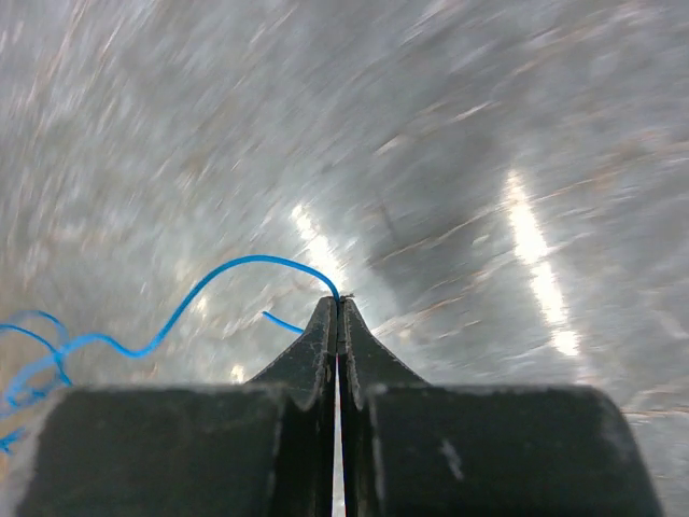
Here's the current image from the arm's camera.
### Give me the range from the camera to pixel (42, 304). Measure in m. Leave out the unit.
0.23

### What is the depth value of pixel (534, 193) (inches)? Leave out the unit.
6

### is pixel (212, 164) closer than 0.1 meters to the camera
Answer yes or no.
no

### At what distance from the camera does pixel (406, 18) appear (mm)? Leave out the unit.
149

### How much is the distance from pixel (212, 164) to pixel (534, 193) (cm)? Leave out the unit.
13

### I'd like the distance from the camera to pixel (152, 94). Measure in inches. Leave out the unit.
7

